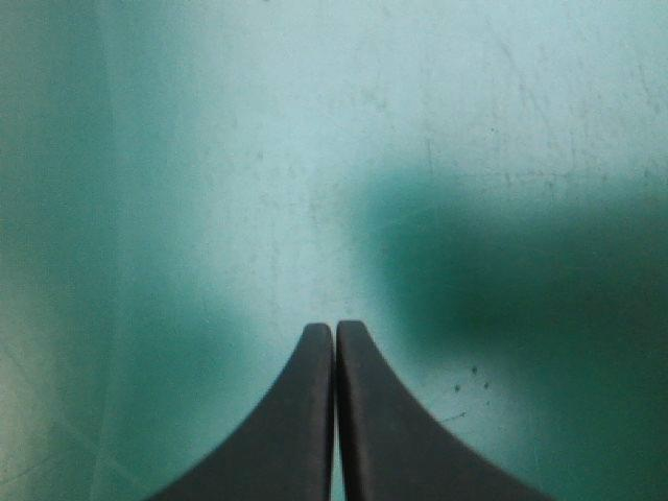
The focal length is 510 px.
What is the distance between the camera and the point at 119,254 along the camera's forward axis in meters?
0.228

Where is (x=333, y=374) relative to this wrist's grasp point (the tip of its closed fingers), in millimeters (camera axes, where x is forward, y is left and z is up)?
(-21, 1, 3)

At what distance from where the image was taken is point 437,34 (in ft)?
0.946

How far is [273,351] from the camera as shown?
0.784ft

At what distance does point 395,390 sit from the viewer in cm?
8.6

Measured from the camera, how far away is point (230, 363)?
0.233 meters

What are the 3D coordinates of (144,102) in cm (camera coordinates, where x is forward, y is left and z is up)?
(24.1, 8.6, 5.7)

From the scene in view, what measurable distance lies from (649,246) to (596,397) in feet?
0.309

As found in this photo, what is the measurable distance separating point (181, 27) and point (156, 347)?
0.493 feet

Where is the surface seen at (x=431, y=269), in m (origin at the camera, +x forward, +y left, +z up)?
(0.266, -0.052, -0.023)

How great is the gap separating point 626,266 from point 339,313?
173 millimetres

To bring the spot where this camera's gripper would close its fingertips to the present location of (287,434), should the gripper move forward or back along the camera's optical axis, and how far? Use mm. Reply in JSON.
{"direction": "back", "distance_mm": 47}

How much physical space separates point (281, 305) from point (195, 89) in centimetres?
11.1

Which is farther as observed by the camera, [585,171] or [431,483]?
[585,171]

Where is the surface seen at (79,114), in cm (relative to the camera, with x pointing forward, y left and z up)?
(23.3, 11.2, 4.9)

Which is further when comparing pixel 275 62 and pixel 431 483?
pixel 275 62

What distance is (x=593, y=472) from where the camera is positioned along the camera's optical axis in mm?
273

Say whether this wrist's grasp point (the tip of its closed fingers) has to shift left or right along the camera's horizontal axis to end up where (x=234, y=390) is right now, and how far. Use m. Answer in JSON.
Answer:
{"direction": "left", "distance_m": 0.044}

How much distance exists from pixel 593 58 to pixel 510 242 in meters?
0.131

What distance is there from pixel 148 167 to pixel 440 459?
0.669 feet

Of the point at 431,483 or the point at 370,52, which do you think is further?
the point at 370,52

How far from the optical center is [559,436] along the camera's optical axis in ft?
0.888

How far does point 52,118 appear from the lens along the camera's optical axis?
0.753 feet

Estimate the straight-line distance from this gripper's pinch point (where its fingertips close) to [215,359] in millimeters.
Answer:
127

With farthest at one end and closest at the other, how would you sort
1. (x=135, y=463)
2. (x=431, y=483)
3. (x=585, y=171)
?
(x=585, y=171), (x=135, y=463), (x=431, y=483)

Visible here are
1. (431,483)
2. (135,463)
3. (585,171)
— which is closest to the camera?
(431,483)

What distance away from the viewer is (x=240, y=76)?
0.833 feet
